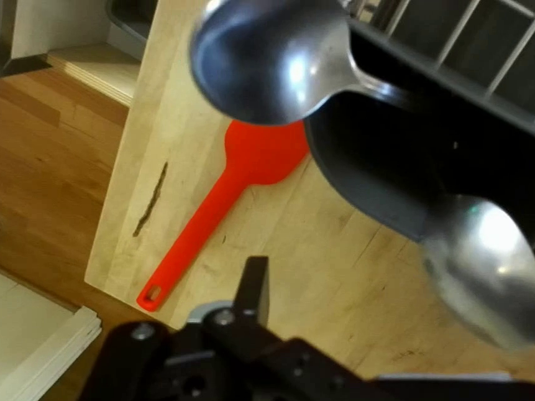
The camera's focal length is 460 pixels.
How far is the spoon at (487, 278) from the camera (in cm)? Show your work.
Real span ≈ 5.8 cm
Opposite edges: (446, 196), (522, 347)
Span in the image = √((522 − 446)² + (347 − 196)²) = 169 px
Distance from the camera = focal length × real span / span in the image = 460 × 5.8 / 169 = 15.8 cm
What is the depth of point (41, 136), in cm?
145.2
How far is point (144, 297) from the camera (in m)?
0.417
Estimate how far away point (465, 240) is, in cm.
15.5
